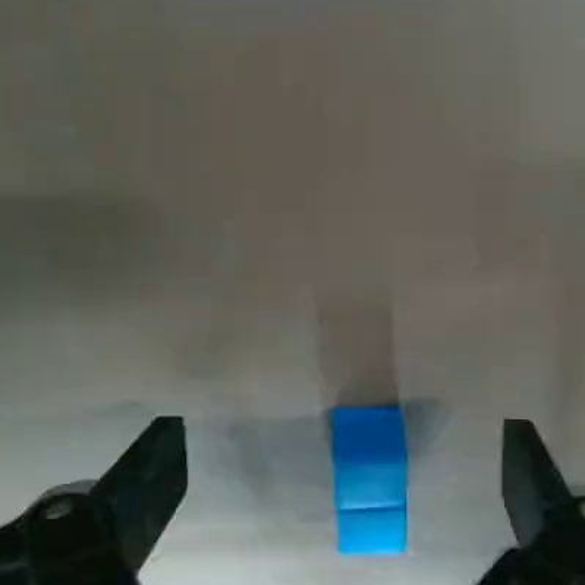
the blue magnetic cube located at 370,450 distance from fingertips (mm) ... 8
